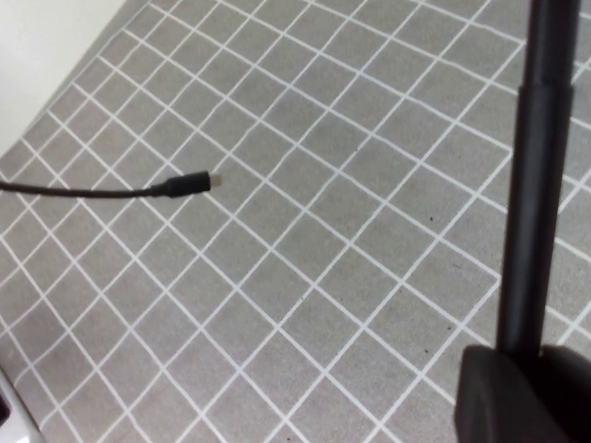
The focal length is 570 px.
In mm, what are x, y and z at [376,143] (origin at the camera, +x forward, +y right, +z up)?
(460, 66, 63)

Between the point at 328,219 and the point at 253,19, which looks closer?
the point at 328,219

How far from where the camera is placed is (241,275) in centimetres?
44.2

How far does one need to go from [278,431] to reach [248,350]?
0.062 meters

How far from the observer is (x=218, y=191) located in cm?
48.9

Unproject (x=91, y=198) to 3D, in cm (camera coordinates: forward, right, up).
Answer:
(53.4, -19.1, 2.2)

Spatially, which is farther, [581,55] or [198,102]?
[198,102]

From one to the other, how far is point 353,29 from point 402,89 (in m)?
0.092

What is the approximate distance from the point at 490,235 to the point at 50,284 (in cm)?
36.8

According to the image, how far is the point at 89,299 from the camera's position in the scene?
18.88 inches

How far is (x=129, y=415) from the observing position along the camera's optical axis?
1.368 ft

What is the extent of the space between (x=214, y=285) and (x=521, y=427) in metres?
0.376

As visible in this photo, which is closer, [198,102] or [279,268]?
[279,268]

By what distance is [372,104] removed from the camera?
18.95 inches

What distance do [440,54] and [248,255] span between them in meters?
0.233

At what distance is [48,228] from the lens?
534mm

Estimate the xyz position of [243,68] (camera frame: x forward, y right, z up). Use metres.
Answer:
(0.553, -0.050, 0.147)

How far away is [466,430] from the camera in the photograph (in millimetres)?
110

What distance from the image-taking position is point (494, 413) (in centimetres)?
8.7

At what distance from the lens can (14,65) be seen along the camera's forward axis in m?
0.591

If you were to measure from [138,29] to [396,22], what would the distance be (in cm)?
29.2
